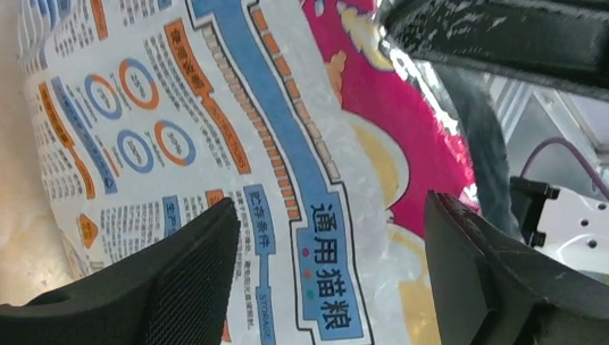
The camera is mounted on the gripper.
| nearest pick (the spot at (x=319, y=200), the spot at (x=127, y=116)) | the spot at (x=319, y=200) |
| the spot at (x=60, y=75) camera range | 251 millimetres |
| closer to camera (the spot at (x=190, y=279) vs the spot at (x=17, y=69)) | the spot at (x=190, y=279) |
